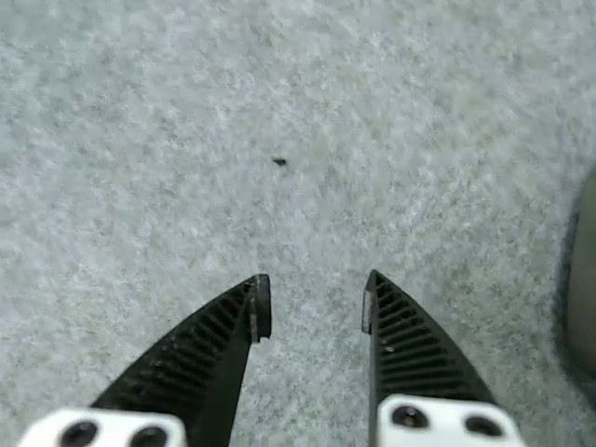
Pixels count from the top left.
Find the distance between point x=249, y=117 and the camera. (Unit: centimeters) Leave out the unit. 19.5
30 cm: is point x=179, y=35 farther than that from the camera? No.
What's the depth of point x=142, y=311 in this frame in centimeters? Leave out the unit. 19.5
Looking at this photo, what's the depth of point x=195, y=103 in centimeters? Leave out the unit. 19.8
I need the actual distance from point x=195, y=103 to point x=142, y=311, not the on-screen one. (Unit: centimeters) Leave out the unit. 9.9
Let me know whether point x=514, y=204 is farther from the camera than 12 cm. Yes.
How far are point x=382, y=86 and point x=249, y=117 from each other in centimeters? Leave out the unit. 6.1
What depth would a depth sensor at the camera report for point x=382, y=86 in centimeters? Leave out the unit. 18.9
